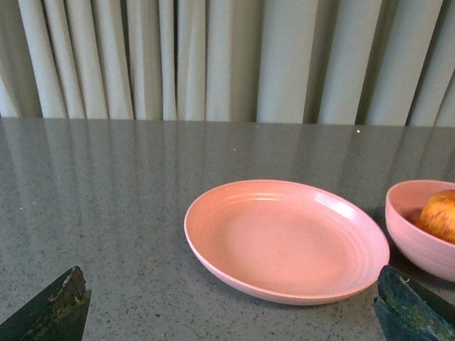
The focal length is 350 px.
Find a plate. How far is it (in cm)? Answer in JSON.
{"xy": [286, 239], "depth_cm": 36.4}
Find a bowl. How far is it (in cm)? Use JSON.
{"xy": [430, 245], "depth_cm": 28.2}
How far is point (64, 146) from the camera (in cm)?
60.9
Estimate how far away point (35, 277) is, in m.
0.32
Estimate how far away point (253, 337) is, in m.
0.26
